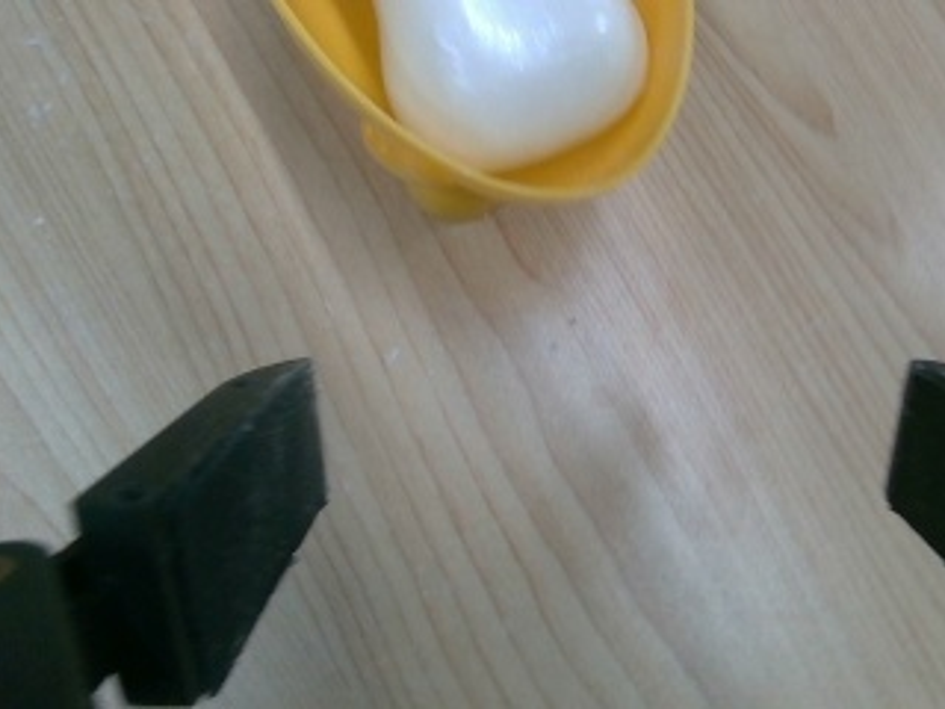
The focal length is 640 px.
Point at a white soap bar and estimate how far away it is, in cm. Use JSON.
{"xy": [515, 72], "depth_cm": 11.4}
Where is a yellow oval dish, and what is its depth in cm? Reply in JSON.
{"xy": [583, 169], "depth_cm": 12.5}
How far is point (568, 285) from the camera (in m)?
0.162
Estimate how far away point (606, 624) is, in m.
0.153
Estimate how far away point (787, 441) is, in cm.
16.5
